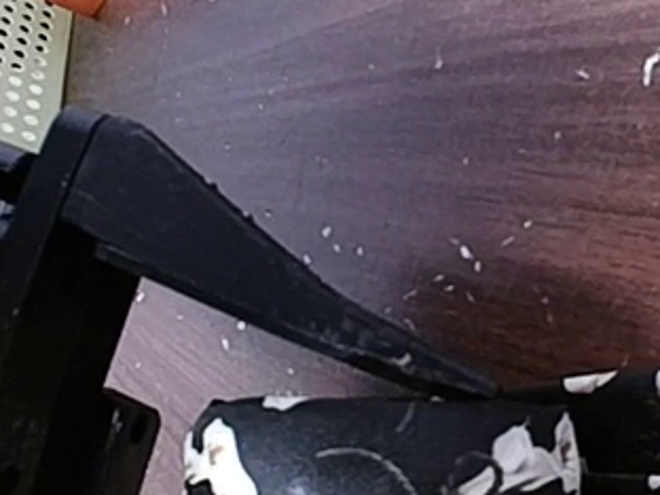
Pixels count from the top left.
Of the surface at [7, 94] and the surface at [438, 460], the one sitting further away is the surface at [7, 94].
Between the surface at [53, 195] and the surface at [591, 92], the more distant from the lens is the surface at [591, 92].
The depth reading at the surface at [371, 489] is 9.4 centimetres.
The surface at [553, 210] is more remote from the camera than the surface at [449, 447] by 4.5 centimetres.
